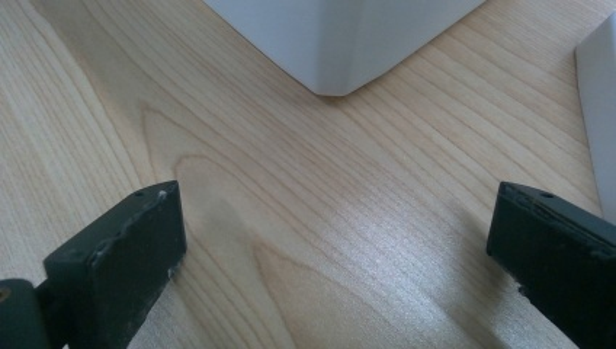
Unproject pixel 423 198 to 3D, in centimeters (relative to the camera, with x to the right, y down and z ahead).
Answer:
(3.9, 0.8, 10.6)

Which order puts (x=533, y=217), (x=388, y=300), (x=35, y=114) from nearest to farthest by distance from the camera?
(x=533, y=217) < (x=388, y=300) < (x=35, y=114)

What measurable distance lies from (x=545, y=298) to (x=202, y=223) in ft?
0.307

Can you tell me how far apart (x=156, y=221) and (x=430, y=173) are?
0.087m

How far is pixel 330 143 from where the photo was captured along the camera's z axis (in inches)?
4.56

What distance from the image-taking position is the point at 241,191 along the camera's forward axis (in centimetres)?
10.8

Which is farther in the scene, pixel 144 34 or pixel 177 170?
pixel 144 34

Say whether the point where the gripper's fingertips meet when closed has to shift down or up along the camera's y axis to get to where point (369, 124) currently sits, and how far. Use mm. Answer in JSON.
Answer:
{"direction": "up", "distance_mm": 25}

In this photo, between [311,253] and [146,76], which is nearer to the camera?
[311,253]

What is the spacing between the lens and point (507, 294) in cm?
9.2

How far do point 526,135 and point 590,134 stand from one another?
0.022 metres

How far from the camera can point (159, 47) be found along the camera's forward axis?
139mm

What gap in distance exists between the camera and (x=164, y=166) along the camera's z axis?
11.2 centimetres

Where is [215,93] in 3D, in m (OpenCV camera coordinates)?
(-0.037, -0.032, 0.127)

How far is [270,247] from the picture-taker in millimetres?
99

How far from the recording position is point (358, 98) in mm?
125

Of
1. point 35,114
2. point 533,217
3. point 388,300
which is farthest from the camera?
point 35,114

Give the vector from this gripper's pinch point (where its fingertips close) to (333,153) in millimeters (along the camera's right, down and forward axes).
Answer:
(0, -14, 2)

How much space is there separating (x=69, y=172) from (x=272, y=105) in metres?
0.077

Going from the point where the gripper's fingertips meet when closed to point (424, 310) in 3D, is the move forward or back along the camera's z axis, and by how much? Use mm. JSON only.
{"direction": "back", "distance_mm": 22}

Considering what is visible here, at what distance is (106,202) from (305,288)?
7.3 centimetres

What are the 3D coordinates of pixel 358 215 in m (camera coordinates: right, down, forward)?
(0.017, 0.014, 0.104)

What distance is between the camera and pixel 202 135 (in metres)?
0.118

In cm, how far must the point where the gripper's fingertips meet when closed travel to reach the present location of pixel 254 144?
3.3

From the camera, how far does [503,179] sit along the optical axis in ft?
0.358

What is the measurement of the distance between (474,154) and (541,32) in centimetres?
7.8
